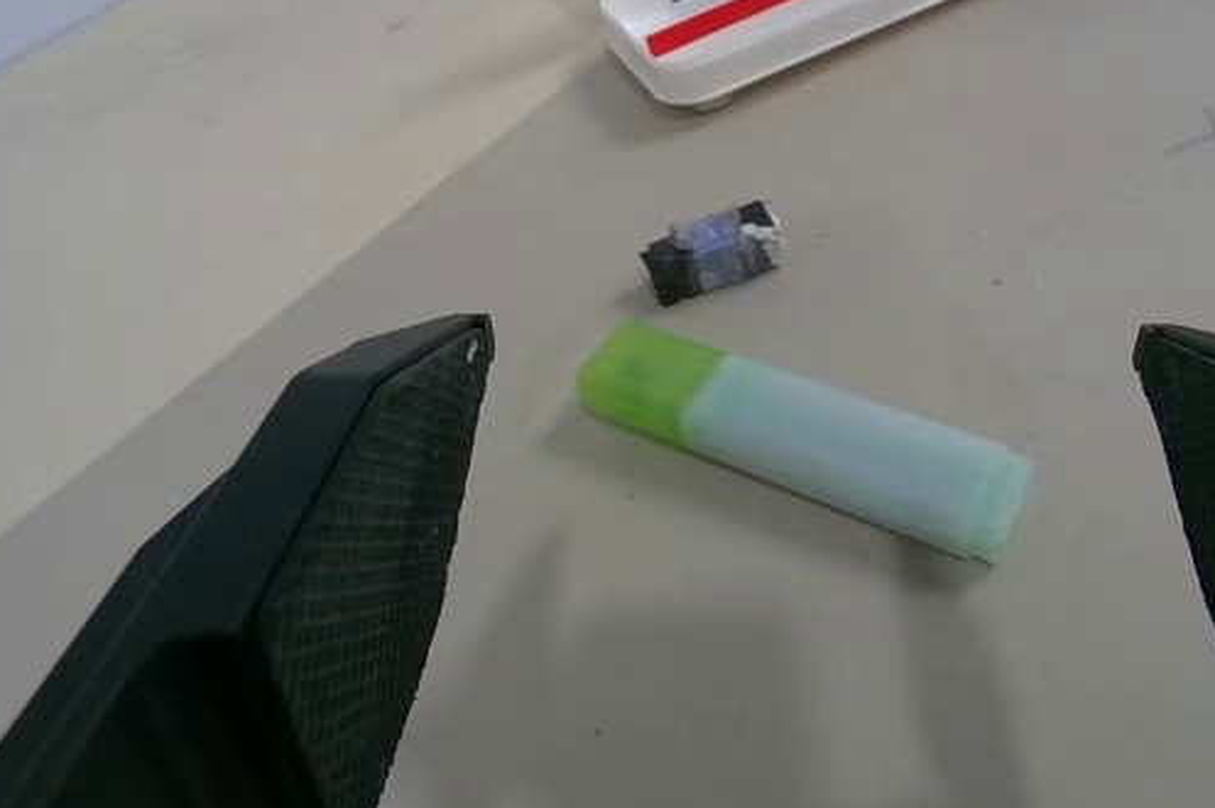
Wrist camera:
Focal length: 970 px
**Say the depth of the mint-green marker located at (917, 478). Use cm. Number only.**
18.6

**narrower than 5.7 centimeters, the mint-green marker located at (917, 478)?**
Yes.

